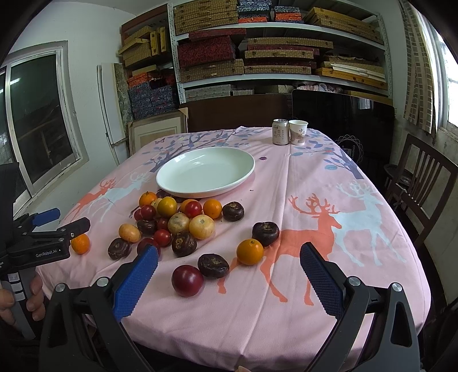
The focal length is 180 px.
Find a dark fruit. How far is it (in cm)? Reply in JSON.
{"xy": [212, 265], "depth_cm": 21.3}
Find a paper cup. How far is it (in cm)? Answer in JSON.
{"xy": [298, 132], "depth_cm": 56.9}
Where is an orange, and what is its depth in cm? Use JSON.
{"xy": [250, 251], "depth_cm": 22.4}
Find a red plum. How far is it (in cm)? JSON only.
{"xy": [187, 280], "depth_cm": 18.8}
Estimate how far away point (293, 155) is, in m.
0.523
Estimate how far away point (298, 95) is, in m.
1.078
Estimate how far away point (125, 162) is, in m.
0.653
